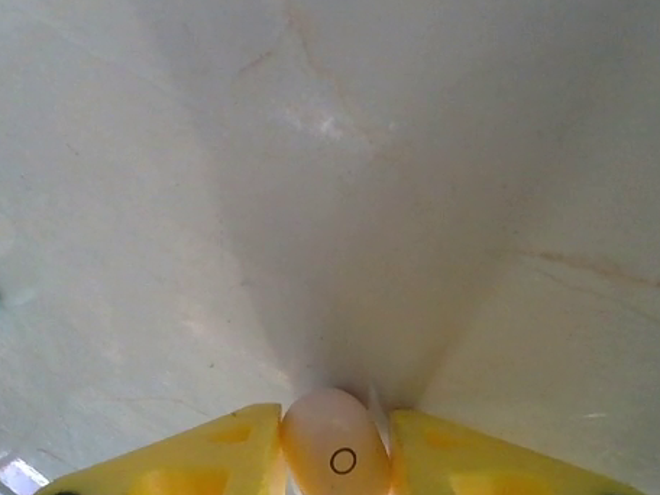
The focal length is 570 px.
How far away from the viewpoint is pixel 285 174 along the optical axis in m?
0.07

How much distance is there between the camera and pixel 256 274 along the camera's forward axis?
0.09 meters

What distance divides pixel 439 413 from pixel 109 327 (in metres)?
0.07

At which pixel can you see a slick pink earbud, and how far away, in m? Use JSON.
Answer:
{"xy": [337, 465], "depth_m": 0.082}

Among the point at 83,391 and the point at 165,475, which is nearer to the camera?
the point at 165,475

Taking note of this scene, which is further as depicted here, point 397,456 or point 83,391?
point 83,391

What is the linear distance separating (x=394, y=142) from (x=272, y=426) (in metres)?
0.04

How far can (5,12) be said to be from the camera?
8.2 centimetres

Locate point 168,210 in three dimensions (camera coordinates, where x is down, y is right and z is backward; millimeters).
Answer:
(-6, -25, -89)

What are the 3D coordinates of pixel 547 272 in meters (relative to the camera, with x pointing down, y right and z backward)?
(0.003, 0.024, -0.063)

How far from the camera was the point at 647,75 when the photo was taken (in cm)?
4.8

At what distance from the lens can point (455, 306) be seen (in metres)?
0.07

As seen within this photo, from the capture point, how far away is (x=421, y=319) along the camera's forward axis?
0.250 feet

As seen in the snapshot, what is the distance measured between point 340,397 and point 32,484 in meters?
0.19

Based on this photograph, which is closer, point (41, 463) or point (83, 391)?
point (83, 391)

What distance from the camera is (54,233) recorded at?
0.360 feet

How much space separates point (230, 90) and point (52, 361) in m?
0.11

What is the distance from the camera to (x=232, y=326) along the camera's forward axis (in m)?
0.10
